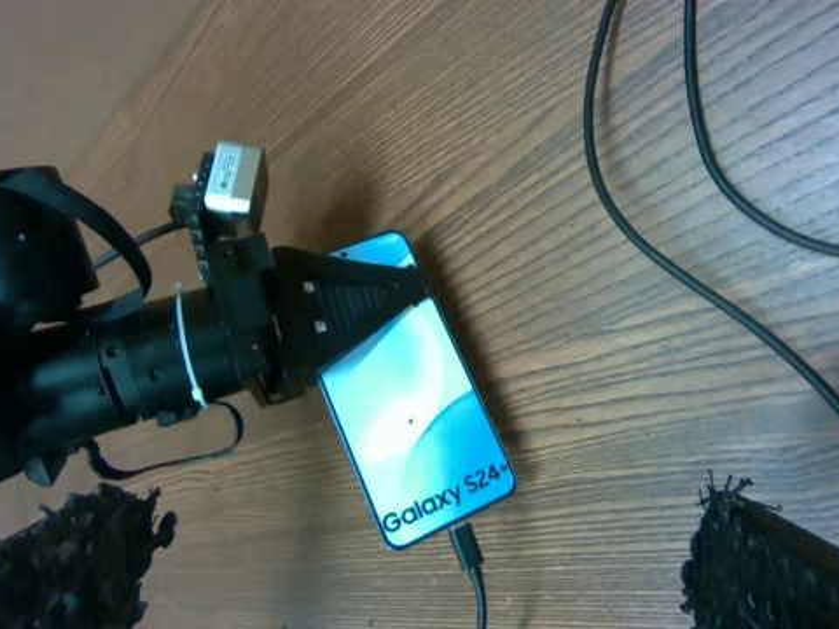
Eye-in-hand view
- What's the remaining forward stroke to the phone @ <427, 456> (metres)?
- About 0.164 m, forward only.
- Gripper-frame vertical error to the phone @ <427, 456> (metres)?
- The gripper should go 0.119 m down.
